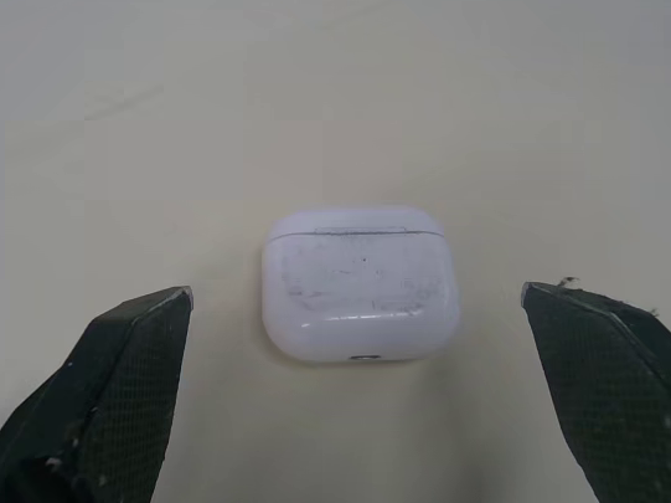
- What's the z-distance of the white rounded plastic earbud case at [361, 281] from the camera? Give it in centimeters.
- 12.0 centimeters
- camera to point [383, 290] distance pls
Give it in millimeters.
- 120 millimeters
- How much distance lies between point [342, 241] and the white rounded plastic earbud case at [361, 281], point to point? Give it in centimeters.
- 1.2 centimeters
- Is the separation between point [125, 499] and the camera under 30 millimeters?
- no
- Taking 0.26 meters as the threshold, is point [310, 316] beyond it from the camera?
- no
